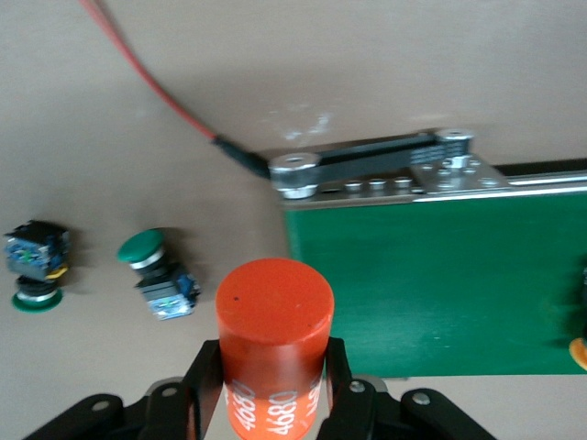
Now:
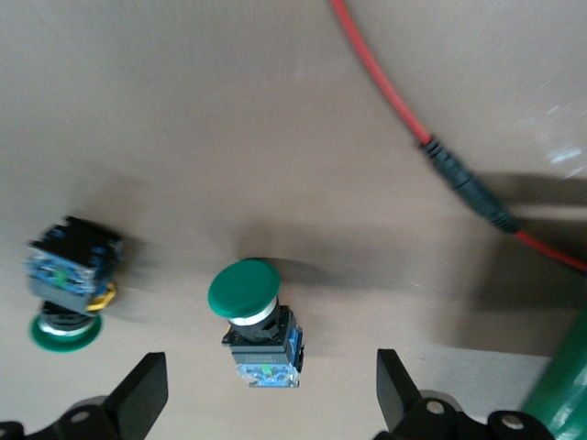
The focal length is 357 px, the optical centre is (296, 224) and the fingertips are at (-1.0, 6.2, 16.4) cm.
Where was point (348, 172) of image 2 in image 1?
[183, 164]
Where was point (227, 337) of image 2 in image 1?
[138, 284]
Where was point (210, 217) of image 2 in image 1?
[116, 206]
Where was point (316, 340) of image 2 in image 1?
[207, 285]
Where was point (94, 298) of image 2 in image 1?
[51, 270]
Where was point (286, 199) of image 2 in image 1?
[156, 186]
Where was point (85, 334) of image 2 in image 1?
[50, 300]
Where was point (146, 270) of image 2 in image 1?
[86, 251]
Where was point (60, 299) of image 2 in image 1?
[28, 272]
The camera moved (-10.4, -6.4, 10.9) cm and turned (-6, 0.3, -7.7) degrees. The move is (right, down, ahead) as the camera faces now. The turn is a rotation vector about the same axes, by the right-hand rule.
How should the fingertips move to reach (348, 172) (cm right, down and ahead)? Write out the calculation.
Same point in image 1: (183, 164)
Lens distortion: small
Without the rotation = (183, 164) rotated by (6, -0.3, 7.7) degrees = (190, 109)
Shift in x = 190 − 348 = -158 px
Pixels from centre = 190 − 296 = -106 px
Depth = (focal length × move right − pixels from centre × move ahead) ÷ shift = (357 × (-10.4) − (-106) × 10.9) ÷ (-158) = (-3712.8 − (-1155.4)) ÷ (-158) = -2557.4 ÷ (-158) = 16.2 cm
Right of the camera = (x − centre x) × depth ÷ focal length = (348 − 296) × 16.2 ÷ 357 = 2.4 cm
Down from the camera = (y − centre y) × depth ÷ focal length = (172 − 224) × 16.2 ÷ 357 = -2.4 cm
Offset = (right, down, depth) − fingertips = (2.4, -2.4, 16.2) − (-1.0, 6.2, 16.4) = (3.4, -8.6, -0.2) cm
If I closed now, would that point be between the fingertips? no
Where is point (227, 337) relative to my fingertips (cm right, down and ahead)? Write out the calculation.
Same point in image 1: (138, 284)
Lens distortion: small
Without the rotation = (138, 284) rotated by (6, -0.3, 7.7) degrees = (133, 225)
Shift in y = 225 − 337 = -112 px
Pixels from centre = 225 − 224 = 1 px
Depth = (focal length × move down − pixels from centre × move ahead) ÷ shift = (357 × (-6.4) − 1 × 10.9) ÷ (-112) = (-2284.8 − 10.9) ÷ (-112) = -2295.7 ÷ (-112) = 20.5 cm
Right of the camera = (x − centre x) × depth ÷ focal length = (227 − 296) × 20.5 ÷ 357 = -4.0 cm
Down from the camera = (y − centre y) × depth ÷ focal length = (337 − 224) × 20.5 ÷ 357 = 6.5 cm
Offset = (right, down, depth) − fingertips = (-4.0, 6.5, 20.5) − (-1.0, 6.2, 16.4) = (-3.0, 0.3, 4.1) cm
If I closed now, would that point be between the fingertips? no
